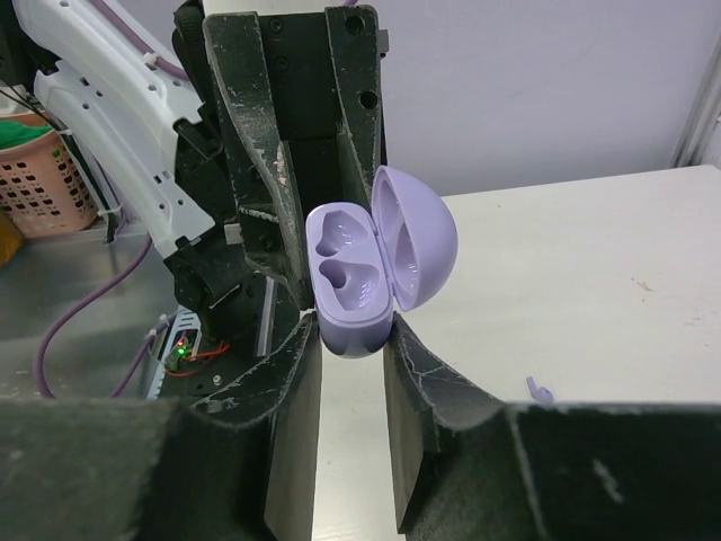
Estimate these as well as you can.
what is distance of the lid to the camera
In inches, please. No need to be exact.
4

Could you estimate how far the lilac rounded charging case is from the camera? In inches, please. No need to be exact.
5

